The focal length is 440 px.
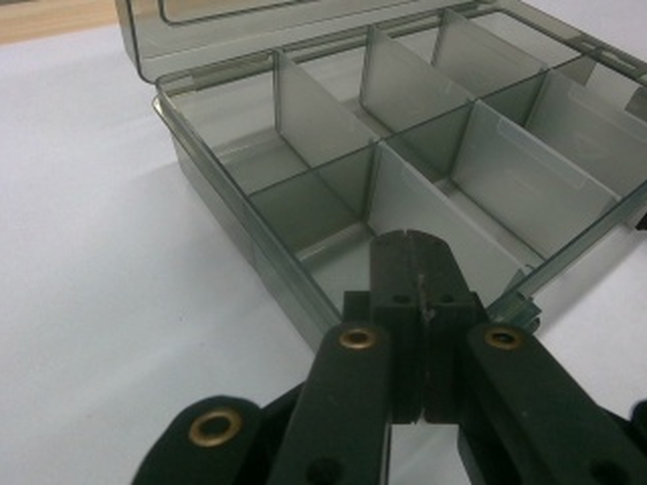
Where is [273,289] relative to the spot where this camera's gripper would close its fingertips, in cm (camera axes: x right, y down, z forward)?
(-3.6, 0.8, 3.7)

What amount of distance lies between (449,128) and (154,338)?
12.6 centimetres

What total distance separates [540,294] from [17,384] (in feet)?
0.559

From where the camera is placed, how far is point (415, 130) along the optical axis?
15.0 centimetres

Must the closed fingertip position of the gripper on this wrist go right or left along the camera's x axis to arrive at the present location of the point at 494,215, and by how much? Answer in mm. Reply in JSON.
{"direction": "right", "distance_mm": 52}

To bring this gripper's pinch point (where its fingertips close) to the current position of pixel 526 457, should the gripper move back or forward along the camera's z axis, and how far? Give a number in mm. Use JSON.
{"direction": "back", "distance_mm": 66}

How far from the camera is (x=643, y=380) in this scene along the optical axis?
0.136 meters

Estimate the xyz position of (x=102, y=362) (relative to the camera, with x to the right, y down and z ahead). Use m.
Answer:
(-0.065, 0.036, 0.136)

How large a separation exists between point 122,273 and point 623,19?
400 millimetres

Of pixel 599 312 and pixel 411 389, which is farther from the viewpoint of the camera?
pixel 599 312

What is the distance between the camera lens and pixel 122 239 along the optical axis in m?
0.166

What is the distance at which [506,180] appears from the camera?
0.543ft

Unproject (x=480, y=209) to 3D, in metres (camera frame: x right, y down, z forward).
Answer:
(0.067, -0.014, 0.182)

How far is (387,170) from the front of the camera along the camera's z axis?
14.4cm

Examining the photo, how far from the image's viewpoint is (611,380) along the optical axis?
0.136 meters

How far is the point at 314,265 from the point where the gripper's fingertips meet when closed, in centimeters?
5.2

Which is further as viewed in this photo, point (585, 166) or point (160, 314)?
point (585, 166)

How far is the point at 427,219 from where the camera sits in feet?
0.446

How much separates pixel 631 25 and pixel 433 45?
0.725ft

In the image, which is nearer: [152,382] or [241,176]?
[152,382]

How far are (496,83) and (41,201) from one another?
202 millimetres

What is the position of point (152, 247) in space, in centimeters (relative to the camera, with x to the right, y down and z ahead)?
(-6.1, 0.2, 16.4)

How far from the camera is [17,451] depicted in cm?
12.1

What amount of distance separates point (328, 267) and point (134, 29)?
98 millimetres

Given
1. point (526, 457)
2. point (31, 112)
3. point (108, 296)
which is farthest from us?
point (31, 112)

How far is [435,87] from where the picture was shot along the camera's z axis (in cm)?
17.4

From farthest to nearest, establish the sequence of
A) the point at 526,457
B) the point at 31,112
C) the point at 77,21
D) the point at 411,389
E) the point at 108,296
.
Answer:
the point at 77,21 → the point at 31,112 → the point at 108,296 → the point at 411,389 → the point at 526,457
